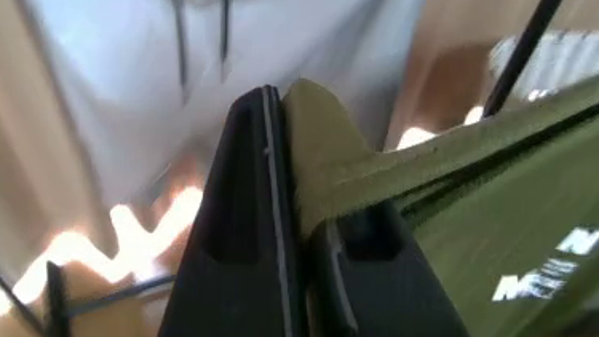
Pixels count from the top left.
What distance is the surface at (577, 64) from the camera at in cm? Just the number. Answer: 93
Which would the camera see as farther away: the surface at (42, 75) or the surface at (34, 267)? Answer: surface at (34, 267)
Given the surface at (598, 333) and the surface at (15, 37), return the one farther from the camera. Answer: surface at (598, 333)
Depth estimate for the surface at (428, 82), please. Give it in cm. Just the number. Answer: 102
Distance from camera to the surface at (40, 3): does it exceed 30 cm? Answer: yes
